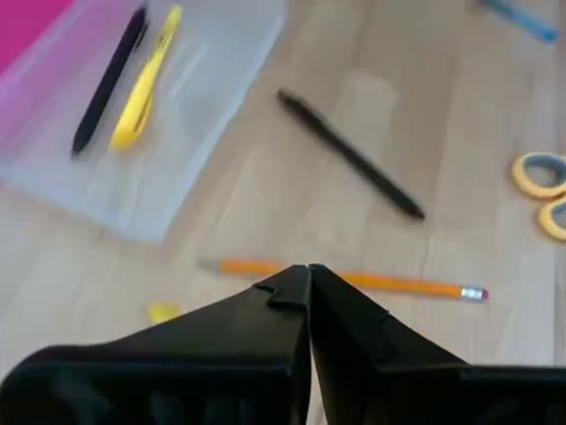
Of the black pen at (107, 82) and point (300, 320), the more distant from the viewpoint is the black pen at (107, 82).
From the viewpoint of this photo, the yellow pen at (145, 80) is 273 mm away.
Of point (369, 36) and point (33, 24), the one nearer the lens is point (33, 24).
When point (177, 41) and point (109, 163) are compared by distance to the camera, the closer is point (109, 163).
